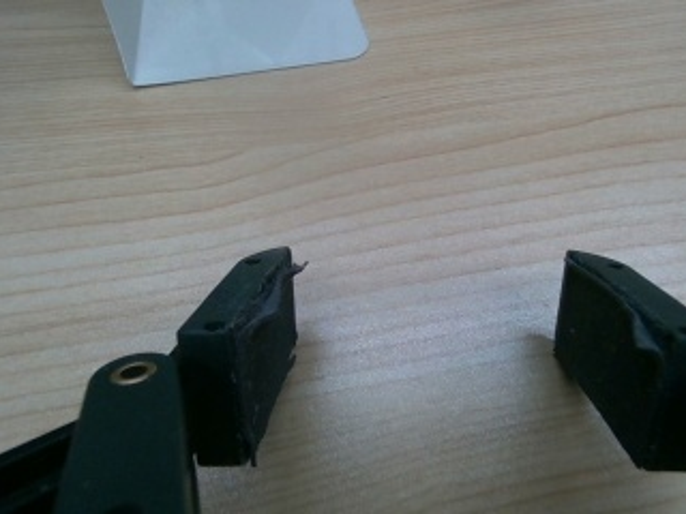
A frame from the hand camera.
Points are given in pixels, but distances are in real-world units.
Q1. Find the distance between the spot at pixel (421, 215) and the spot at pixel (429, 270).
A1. about 0.7 inches

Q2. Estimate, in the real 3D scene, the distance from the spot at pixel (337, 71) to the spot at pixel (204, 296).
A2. about 3.8 inches

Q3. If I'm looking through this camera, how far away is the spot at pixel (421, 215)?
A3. about 5.0 inches

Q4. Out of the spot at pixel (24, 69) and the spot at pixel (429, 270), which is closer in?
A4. the spot at pixel (429, 270)

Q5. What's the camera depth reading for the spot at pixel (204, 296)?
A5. about 4.6 inches

